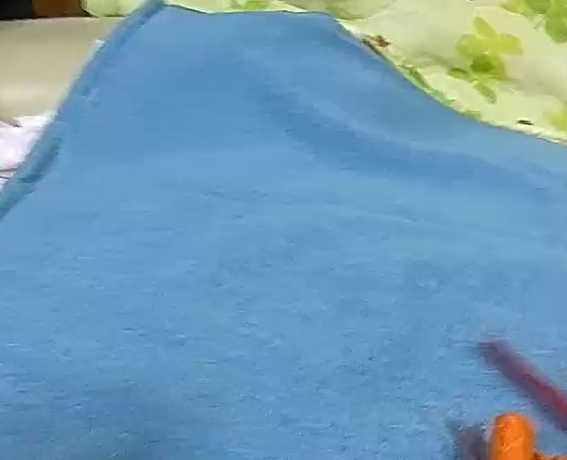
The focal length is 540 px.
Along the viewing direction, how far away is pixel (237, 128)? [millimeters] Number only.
428
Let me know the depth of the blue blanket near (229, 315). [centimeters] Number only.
25.1
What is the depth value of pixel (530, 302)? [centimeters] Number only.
28.2
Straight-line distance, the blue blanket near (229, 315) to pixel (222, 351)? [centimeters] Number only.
2.5
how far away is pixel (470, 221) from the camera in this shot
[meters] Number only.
0.355
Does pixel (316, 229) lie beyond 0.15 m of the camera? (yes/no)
Yes.
